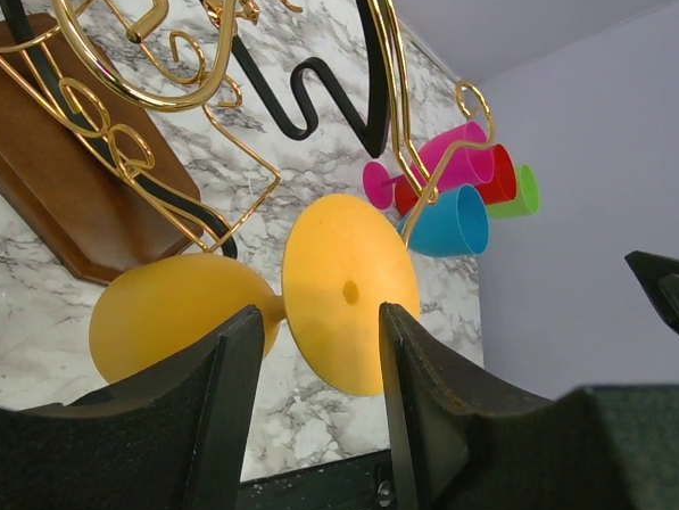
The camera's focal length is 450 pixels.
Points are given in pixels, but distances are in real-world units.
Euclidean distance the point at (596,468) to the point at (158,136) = 43.5 centimetres
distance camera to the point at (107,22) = 39.7 centimetres
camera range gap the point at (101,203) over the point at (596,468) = 32.1 centimetres
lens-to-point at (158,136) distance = 40.6 centimetres
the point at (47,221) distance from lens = 32.4 centimetres
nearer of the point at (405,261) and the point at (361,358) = The point at (361,358)
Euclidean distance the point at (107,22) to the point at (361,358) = 40.4 centimetres
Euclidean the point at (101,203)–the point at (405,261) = 27.5 centimetres
